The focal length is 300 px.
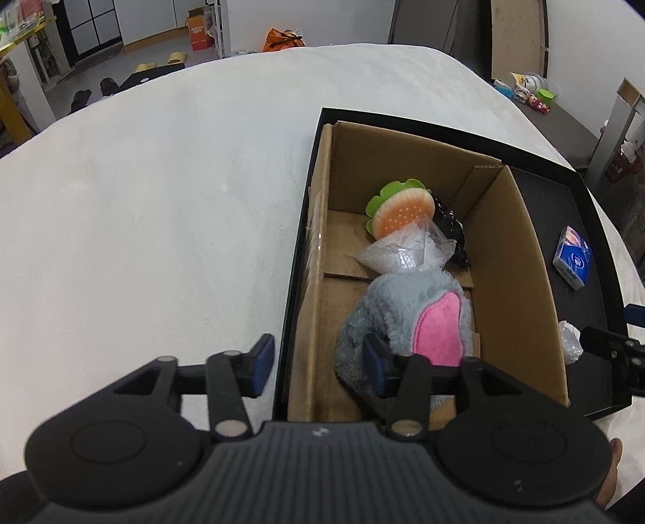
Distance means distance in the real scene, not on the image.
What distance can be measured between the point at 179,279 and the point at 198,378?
0.612 feet

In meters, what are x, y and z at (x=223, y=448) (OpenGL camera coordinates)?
(-0.020, -0.037, -0.052)

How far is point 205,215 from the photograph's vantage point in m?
0.288

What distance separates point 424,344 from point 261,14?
5.139 ft

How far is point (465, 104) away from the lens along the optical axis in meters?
0.435

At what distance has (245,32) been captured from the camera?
1.087 meters

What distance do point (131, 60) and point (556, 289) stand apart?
8.654 ft

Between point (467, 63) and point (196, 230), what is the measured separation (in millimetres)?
846

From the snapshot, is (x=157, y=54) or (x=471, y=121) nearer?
(x=471, y=121)

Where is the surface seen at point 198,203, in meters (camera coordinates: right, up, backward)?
(-0.127, 0.069, -0.296)

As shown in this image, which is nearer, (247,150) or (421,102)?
(247,150)

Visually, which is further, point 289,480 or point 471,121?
point 471,121

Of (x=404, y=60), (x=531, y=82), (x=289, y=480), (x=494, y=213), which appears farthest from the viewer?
(x=531, y=82)

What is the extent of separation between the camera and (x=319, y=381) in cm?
20.6

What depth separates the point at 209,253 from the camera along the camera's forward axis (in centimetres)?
26.7

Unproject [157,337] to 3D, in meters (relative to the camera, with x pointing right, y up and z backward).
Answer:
(-0.138, -0.059, -0.227)

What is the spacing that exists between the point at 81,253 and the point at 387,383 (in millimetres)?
340

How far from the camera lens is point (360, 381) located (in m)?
0.175

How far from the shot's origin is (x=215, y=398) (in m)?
0.071

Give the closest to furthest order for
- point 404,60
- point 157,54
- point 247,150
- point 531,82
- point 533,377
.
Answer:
1. point 533,377
2. point 247,150
3. point 404,60
4. point 531,82
5. point 157,54

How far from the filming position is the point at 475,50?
23.28 inches

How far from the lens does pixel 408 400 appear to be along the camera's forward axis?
0.071 meters

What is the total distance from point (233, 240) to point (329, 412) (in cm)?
17.5
